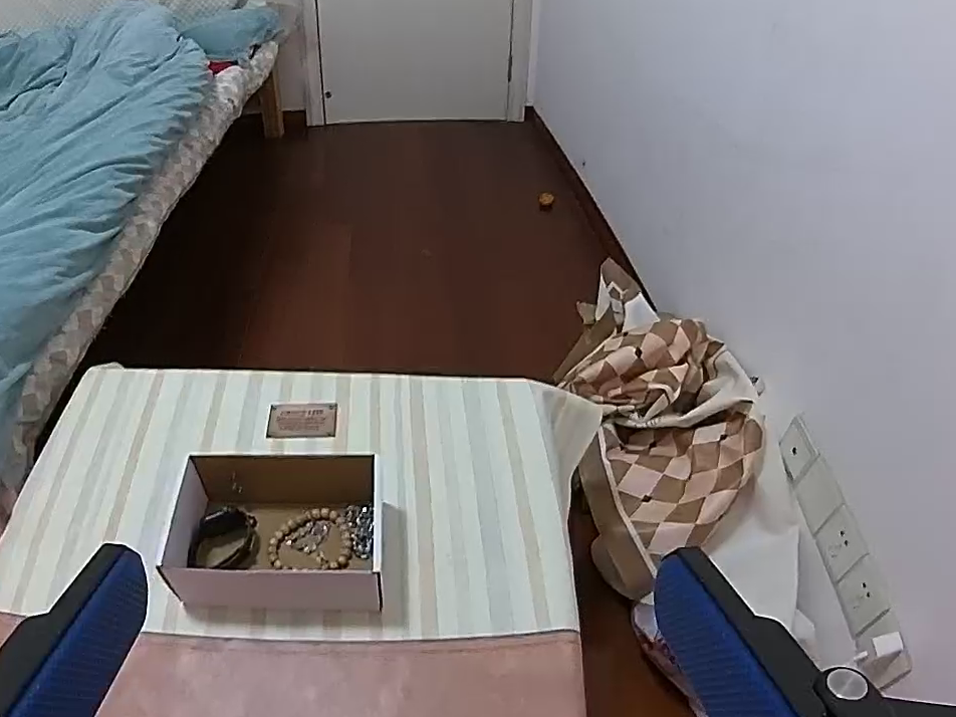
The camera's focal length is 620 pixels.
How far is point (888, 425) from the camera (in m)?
0.613
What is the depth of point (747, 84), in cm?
86.8
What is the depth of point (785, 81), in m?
0.755
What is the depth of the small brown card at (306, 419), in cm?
69.2
